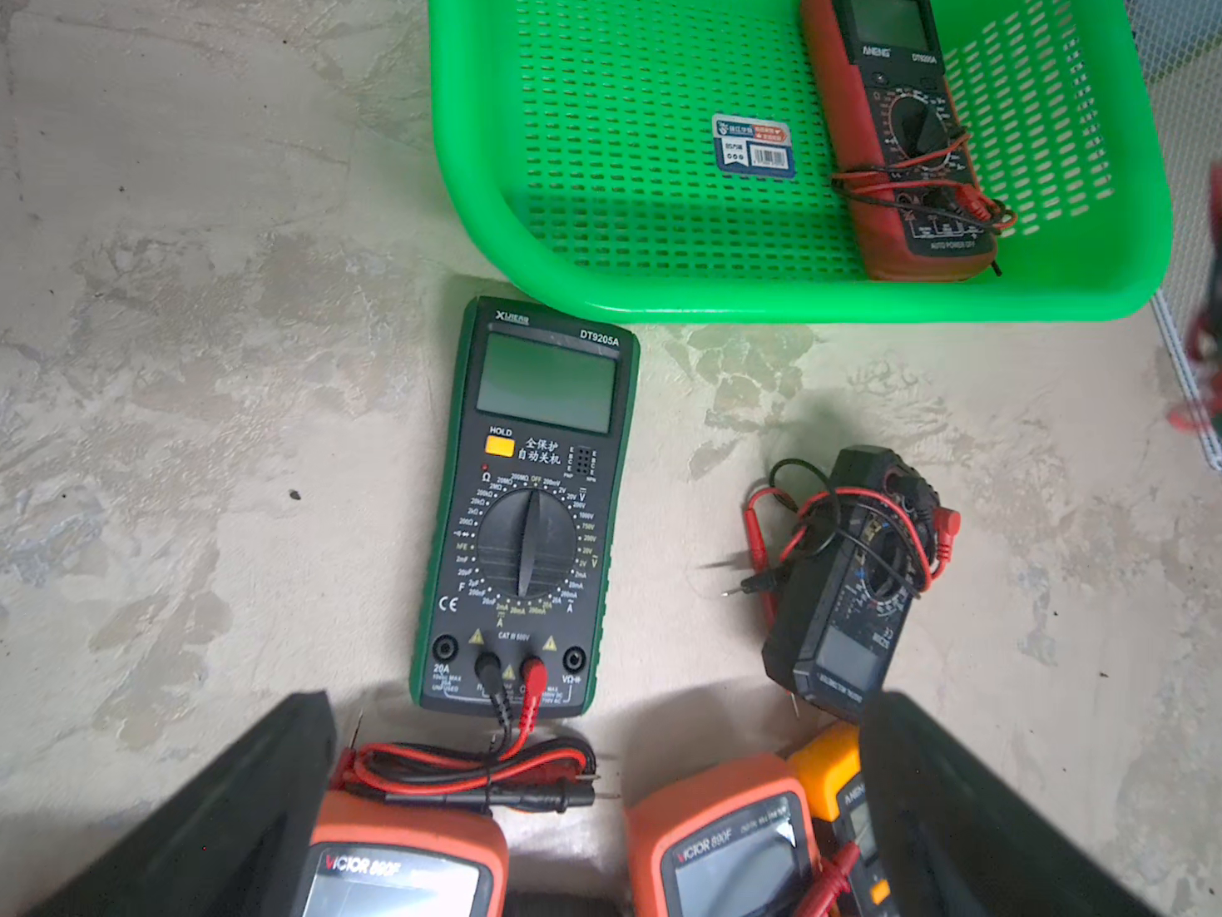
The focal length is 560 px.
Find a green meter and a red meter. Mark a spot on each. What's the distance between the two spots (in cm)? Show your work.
Green meter: at (527, 507), depth ≈ 24.4 cm
Red meter: at (897, 124), depth ≈ 32.6 cm
Difference in the image plane ≈ 28.3 cm
Depth difference = 32.6 - 24.4 = 8.2 cm
Total distance = √(difference in the image plane² + depth difference²) = √(28.3² + 8.2²) = 29.5 cm
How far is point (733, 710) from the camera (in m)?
0.28
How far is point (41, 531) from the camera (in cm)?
21.3
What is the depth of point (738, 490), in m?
0.30
